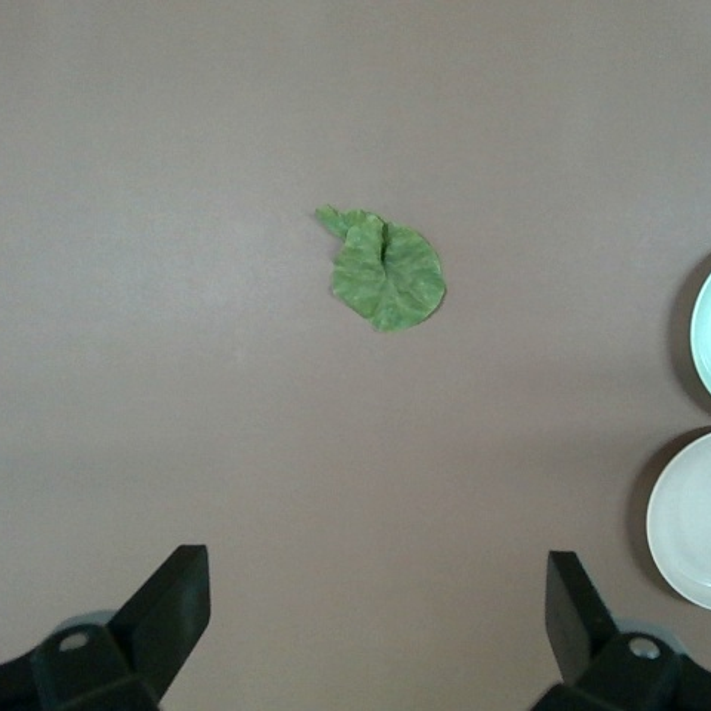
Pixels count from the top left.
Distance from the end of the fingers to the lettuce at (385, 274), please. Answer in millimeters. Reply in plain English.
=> Right now, the lettuce at (385, 274) is 441 mm from the gripper tips.
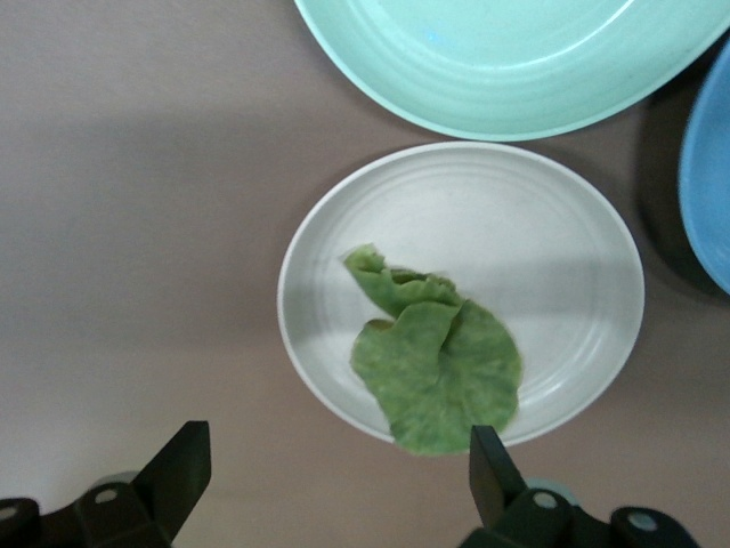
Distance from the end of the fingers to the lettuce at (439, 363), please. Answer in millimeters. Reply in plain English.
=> Right now, the lettuce at (439, 363) is 119 mm from the gripper tips.
